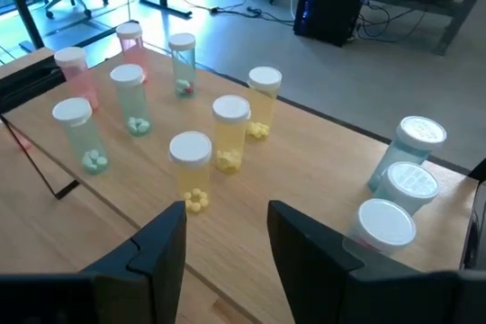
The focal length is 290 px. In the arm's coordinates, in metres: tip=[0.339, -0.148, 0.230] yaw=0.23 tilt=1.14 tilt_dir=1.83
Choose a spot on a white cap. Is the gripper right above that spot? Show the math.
White cap: at (191, 145)
Going straight down, the gripper lands at: (229, 301)
Offset right in the picture ≈ -0.020 m
Offset up in the picture ≈ 0.071 m
Picture right, in the arm's axes = (cos(yaw), sin(yaw)) = (cos(0.23), sin(0.23)) = (0.974, 0.228)
Picture up, in the arm's axes = (-sin(yaw), cos(yaw)) = (-0.228, 0.974)
Move = offset right · picture right + offset up · picture up = -0.020 · (0.974, 0.228) + 0.071 · (-0.228, 0.974) = (-0.036, 0.065) m
Target = tip + move = (0.339, -0.148) + (-0.036, 0.065) = (0.303, -0.083) m
Length of the move = √((-0.036)² + 0.065²) = 0.074 m
Lined up (within 0.02 m)? 0.074 ≥ 0.02, so no
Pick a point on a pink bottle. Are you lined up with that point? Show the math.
Pink bottle: at (68, 57)
Going straight down, the gripper lands at: (229, 301)
Offset right in the picture ≈ -0.136 m
Offset up in the picture ≈ 0.189 m
Picture right, in the arm's axes = (cos(yaw), sin(yaw)) = (cos(0.23), sin(0.23)) = (0.974, 0.228)
Picture up, in the arm's axes = (-sin(yaw), cos(yaw)) = (-0.228, 0.974)
Move = offset right · picture right + offset up · picture up = -0.136 · (0.974, 0.228) + 0.189 · (-0.228, 0.974) = (-0.176, 0.153) m
Target = tip + move = (0.339, -0.148) + (-0.176, 0.153) = (0.163, 0.005) m
Length of the move = √((-0.176)² + 0.153²) = 0.233 m
Lined up (within 0.02 m)? 0.233 ≥ 0.02, so no
